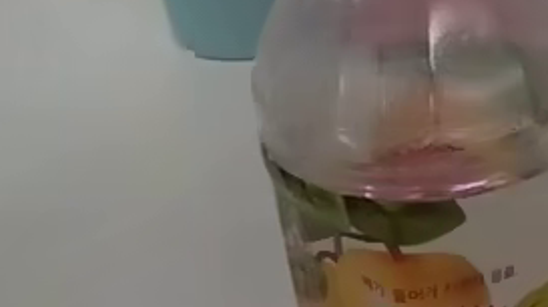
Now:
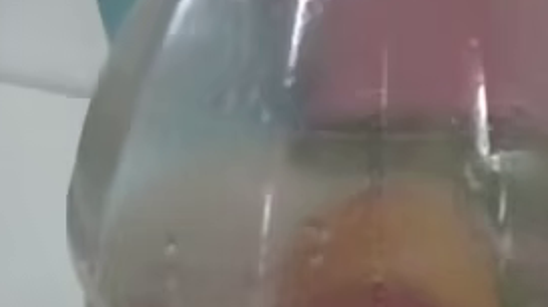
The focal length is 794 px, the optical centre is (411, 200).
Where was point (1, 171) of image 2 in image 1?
[25, 4]
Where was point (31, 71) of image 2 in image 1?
out of view
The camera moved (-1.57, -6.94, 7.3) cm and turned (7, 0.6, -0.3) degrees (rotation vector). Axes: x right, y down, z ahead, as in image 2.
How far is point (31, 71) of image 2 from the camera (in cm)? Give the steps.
Same point in image 1: out of view, so can't triangulate
Depth by eye ≈ 87.4 cm
